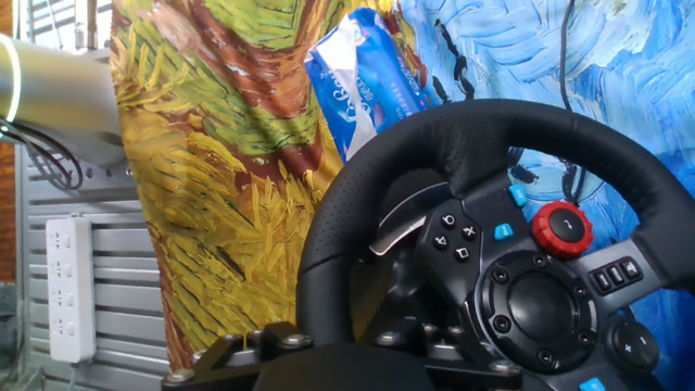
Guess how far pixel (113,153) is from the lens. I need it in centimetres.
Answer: ~63.8 cm.
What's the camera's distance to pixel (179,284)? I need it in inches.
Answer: ~24.9 in.
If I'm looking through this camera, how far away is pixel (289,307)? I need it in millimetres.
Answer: ~558 mm.
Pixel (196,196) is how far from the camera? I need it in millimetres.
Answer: ~619 mm.
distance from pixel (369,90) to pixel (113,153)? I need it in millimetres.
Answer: ~377 mm.
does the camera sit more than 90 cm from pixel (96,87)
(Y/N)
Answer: N.
